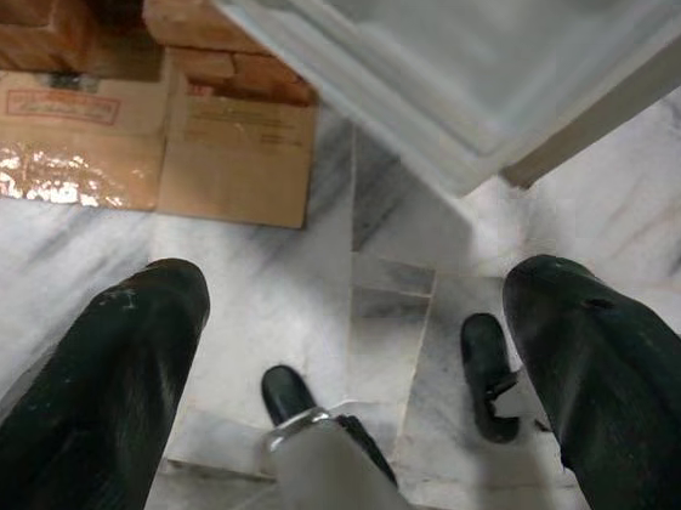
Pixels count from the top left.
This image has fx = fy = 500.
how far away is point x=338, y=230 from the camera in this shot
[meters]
It's 0.720 meters away.
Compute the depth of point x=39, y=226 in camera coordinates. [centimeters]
Its depth is about 70.4 centimeters.
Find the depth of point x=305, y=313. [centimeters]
Approximately 70.4 centimeters.
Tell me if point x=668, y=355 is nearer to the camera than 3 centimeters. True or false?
false
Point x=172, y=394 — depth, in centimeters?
It's roughly 8.2 centimeters from the lens.
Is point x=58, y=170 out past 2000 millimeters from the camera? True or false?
false
